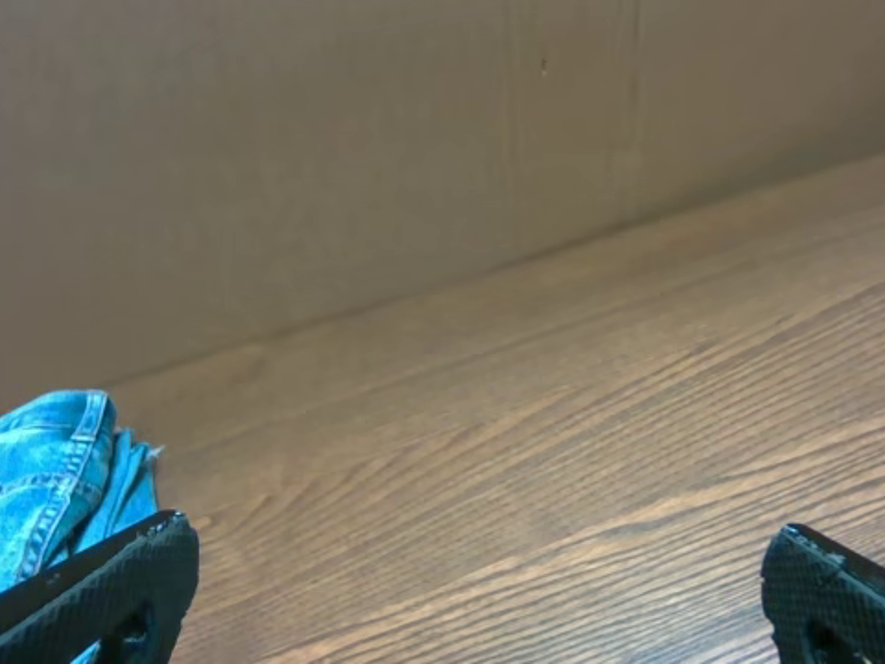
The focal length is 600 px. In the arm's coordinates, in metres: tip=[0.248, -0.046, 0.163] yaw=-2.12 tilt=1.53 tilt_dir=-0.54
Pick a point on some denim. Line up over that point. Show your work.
Denim: pixel (26, 495)
Going straight down, the gripper lands: below the picture
Error right in the picture ≈ -0.288 m
Error up in the picture ≈ 0.185 m
Picture right, in the arm's axes = (cos(yaw), sin(yaw)) = (cos(-2.12), sin(-2.12)) = (-0.522, -0.853)
Picture up, in the arm's axes = (-sin(yaw), cos(yaw)) = (0.853, -0.522)
Move = error right × picture right + error up × picture up = -0.288 × (-0.522, -0.853) + 0.185 × (0.853, -0.522) = (0.308, 0.149) m
New position = tip + move = (0.248, -0.046) + (0.308, 0.149) = (0.556, 0.103) m
Length of the move = √(0.308² + 0.149²) = 0.342 m
Lined up to begin with (within 0.02 m)? 0.342 ≥ 0.02, so no
